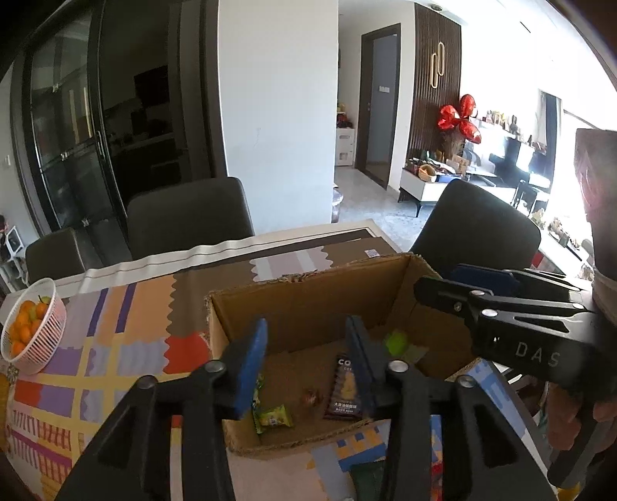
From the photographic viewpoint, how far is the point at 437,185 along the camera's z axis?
1957mm

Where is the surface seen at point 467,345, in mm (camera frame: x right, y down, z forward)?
(165, 85, 189)

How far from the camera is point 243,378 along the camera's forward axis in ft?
0.259

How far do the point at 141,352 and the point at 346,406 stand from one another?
0.328 m

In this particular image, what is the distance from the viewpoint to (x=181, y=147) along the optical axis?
3.926ft

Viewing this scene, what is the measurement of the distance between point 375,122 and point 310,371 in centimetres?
348.6

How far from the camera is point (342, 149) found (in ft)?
10.538

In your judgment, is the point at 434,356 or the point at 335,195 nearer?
the point at 434,356

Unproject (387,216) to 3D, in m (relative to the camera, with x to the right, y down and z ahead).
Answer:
(0.802, -0.453, 2.201)

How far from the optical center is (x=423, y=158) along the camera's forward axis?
2064 mm

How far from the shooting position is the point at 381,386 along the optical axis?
0.238 feet

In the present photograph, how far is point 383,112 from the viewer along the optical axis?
2.657m

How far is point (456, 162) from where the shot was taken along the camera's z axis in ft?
6.629

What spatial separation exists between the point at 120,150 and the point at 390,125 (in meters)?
3.575

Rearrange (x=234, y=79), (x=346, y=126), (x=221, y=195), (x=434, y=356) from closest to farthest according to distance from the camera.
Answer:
(x=434, y=356)
(x=221, y=195)
(x=234, y=79)
(x=346, y=126)

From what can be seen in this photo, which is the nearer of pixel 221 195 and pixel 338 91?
pixel 221 195

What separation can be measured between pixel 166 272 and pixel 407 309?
0.476m

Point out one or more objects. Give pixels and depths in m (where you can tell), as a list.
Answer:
- counter [347, 227]: 0.594 m
- small green wrapped candy [274, 416]: 0.232 m
- dark snack packet [344, 389]: 0.263 m
- small reddish-brown sweet [311, 397]: 0.266 m
- colourful patterned mat [77, 366]
- cardboard box [309, 305]: 0.256 m
